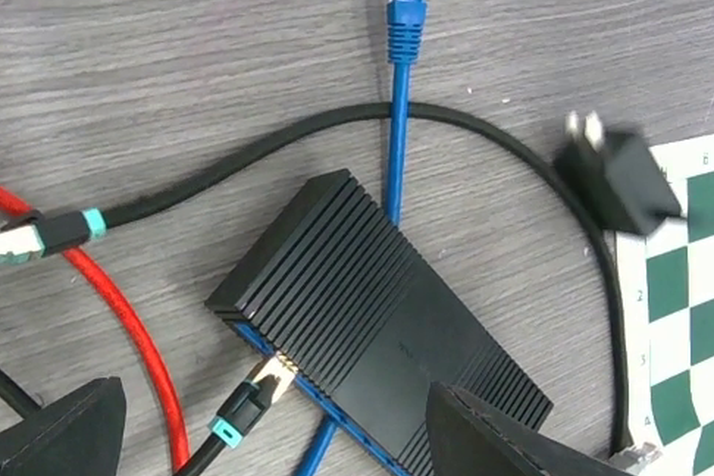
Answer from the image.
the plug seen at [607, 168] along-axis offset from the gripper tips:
0.15 m
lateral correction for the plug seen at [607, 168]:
0.15 m right
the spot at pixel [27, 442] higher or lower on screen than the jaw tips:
lower
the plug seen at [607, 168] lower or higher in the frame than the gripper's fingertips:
higher
